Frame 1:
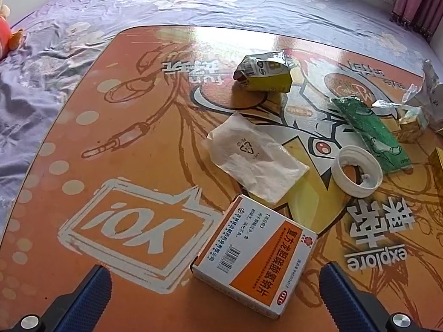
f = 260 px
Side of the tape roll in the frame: right.
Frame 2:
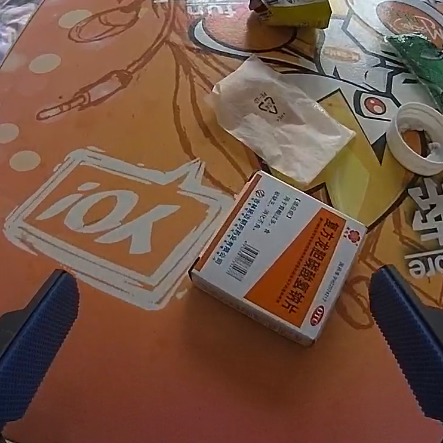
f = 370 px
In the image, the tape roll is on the right.
